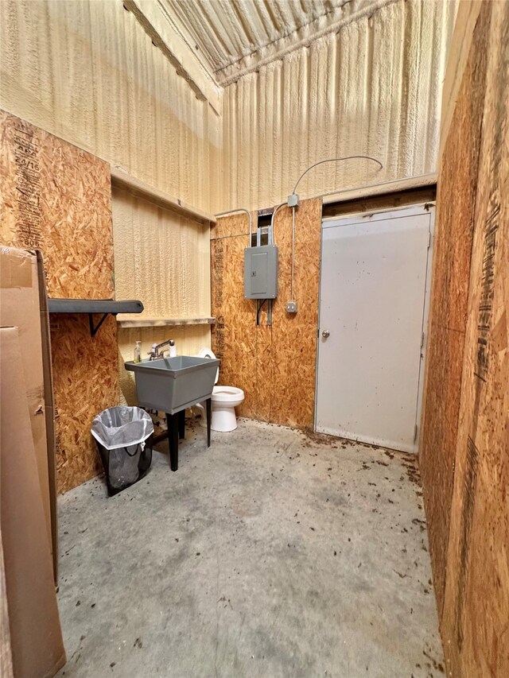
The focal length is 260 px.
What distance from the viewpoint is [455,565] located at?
0.84 m

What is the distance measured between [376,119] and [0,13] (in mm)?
2500

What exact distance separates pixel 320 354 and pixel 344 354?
0.23 metres

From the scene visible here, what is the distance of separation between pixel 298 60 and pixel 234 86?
728 mm

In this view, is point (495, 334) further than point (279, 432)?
No

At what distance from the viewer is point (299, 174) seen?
2.54m

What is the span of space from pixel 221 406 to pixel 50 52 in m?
2.72

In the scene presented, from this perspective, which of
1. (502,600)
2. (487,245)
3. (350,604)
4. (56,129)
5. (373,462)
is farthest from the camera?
(373,462)

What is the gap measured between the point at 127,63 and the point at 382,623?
3661 mm

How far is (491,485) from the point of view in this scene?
0.61 m

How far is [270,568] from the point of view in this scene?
1206 mm

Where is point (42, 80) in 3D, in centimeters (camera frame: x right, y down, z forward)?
(-124, -151, 155)

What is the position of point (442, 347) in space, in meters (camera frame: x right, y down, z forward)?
(0.94, 0.04, 1.32)

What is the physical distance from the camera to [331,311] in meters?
2.45

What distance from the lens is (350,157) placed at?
232 centimetres

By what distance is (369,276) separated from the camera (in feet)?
7.47

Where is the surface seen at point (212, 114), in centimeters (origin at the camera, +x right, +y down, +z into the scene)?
(-45, -245, 287)

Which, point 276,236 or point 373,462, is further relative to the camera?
point 276,236

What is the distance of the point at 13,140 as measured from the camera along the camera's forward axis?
139 centimetres

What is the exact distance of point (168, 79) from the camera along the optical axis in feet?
7.86

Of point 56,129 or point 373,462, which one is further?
point 373,462

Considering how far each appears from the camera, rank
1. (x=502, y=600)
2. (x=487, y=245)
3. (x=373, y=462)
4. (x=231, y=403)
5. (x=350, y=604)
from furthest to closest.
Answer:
(x=231, y=403), (x=373, y=462), (x=350, y=604), (x=487, y=245), (x=502, y=600)

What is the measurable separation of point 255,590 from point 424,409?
164 cm
